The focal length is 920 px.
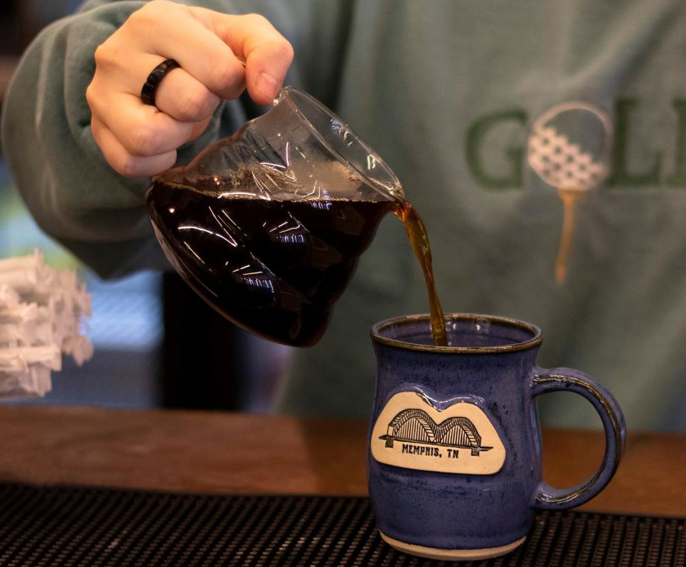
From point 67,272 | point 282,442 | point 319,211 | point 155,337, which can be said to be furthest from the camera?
point 155,337

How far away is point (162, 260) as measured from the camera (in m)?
1.10

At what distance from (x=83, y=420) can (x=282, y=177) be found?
1.47 ft

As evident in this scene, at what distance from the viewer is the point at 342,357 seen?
117cm

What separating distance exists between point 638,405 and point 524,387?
20.2 inches

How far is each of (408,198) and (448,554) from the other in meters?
0.59

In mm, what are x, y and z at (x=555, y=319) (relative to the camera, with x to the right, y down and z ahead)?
(254, 44, 1102)

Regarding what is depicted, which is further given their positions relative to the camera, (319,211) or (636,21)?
(636,21)

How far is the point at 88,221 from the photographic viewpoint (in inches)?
36.3

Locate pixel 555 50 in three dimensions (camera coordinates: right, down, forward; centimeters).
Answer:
(25, -27, 107)

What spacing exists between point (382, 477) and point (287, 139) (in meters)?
0.23

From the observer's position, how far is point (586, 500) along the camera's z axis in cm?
61

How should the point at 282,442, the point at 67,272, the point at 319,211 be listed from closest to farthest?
the point at 319,211 → the point at 67,272 → the point at 282,442

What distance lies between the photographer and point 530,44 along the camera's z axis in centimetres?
108

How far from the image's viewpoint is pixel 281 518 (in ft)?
2.24

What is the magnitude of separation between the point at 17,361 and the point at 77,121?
24 centimetres

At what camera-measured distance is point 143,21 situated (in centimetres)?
64

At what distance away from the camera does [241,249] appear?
0.59 meters

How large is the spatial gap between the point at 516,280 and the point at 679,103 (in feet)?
0.90

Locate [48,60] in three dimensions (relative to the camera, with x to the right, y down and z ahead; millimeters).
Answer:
(-275, -208, 859)

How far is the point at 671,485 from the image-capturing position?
0.75 metres

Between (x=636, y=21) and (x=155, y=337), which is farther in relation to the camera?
(x=155, y=337)

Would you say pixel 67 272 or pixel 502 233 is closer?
pixel 67 272
